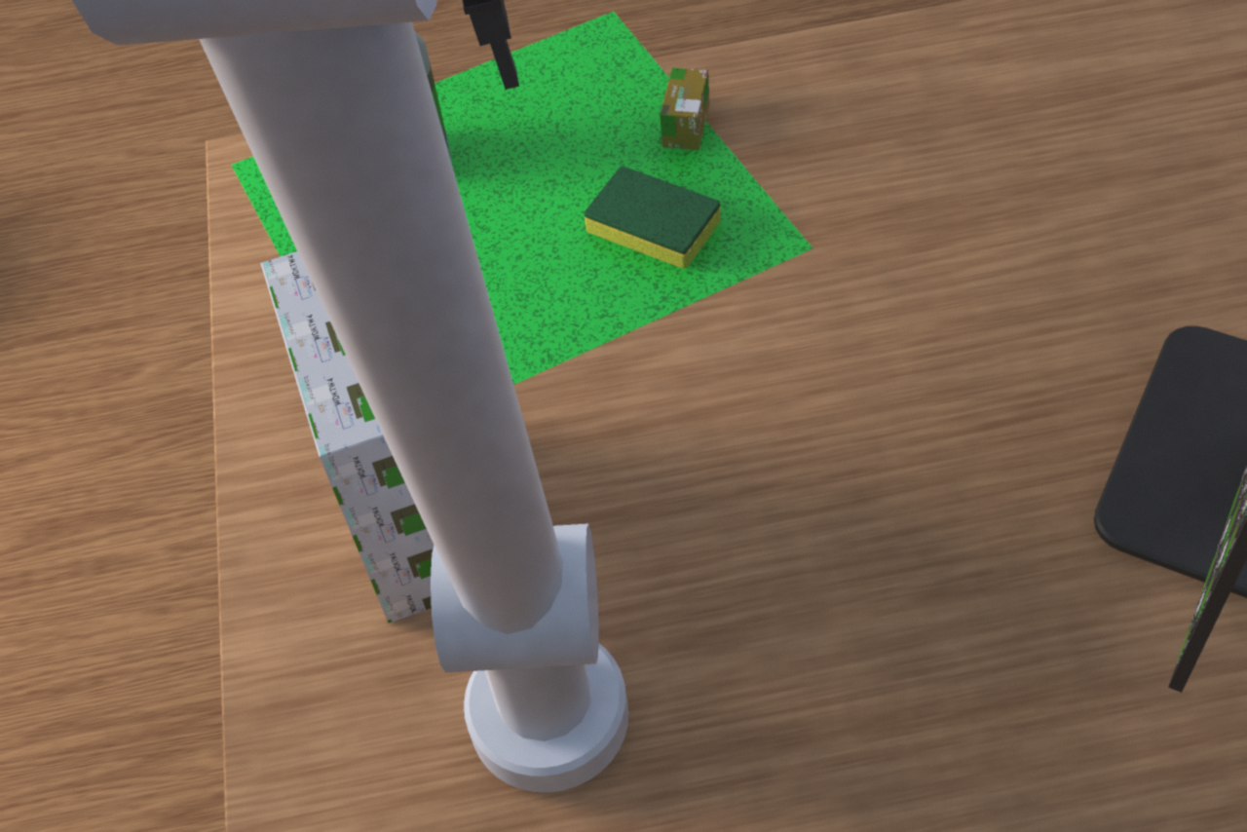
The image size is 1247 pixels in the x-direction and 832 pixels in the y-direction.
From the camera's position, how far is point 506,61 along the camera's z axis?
1003 mm

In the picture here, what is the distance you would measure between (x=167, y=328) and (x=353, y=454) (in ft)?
5.035

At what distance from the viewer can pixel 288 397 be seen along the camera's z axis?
1.230m

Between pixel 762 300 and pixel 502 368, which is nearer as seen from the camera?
pixel 502 368

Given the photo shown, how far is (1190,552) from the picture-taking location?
1073mm

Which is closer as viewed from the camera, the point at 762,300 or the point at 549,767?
the point at 549,767

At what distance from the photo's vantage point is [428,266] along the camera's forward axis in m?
0.551

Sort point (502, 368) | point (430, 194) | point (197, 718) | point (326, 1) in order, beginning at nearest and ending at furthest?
1. point (326, 1)
2. point (430, 194)
3. point (502, 368)
4. point (197, 718)

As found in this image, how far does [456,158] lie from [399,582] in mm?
470

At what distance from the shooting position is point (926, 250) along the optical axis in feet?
4.171

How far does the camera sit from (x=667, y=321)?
4.094 feet

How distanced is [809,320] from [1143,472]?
0.937 ft

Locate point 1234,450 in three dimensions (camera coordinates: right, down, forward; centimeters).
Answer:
(44.8, 2.5, 112.0)

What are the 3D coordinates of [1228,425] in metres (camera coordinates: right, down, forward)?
(0.449, 0.007, 1.134)

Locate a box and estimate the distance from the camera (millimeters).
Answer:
(685, 108), 1336 millimeters

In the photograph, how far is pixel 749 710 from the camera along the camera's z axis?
103.8 cm

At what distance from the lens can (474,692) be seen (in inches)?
40.30

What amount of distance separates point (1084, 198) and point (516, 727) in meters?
0.671
